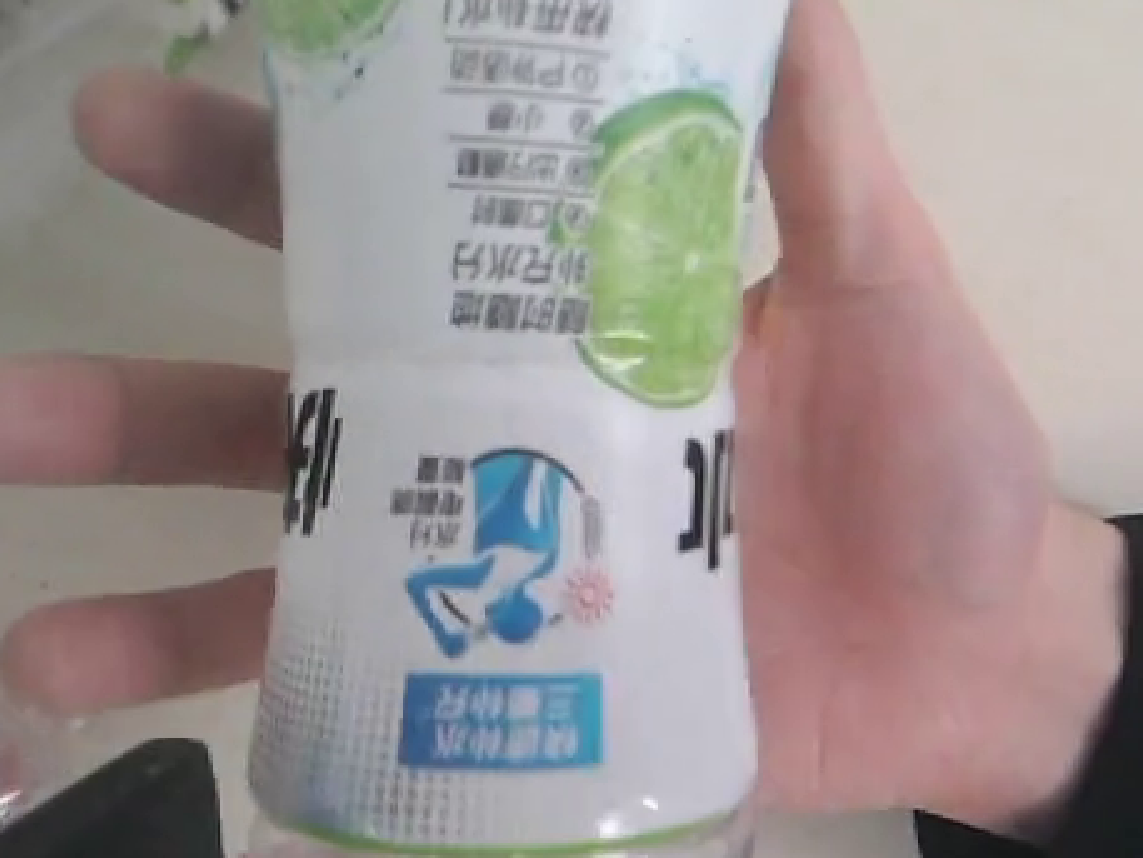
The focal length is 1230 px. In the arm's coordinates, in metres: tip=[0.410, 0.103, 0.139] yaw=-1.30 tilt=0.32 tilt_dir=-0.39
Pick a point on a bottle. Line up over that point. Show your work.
Bottle: pixel (506, 761)
Where the gripper would land: (693, 817)
Gap right in the image: about -0.018 m
Gap up in the image: about 0.008 m
Image right, in the arm's axes = (cos(yaw), sin(yaw)) = (cos(-1.30), sin(-1.30)) = (0.267, -0.964)
Image up, in the arm's axes = (-sin(yaw), cos(yaw)) = (0.964, 0.267)
Move = gap right * image right + gap up * image up = -0.018 * (0.267, -0.964) + 0.008 * (0.964, 0.267) = (0.003, 0.019) m
Goal = tip + move = (0.410, 0.103) + (0.003, 0.019) = (0.413, 0.122) m
Length of the move = sqrt(0.003^2 + 0.019^2) = 0.019 m
Lined up before the move (within 0.02 m)? 0.019 < 0.02, so yes
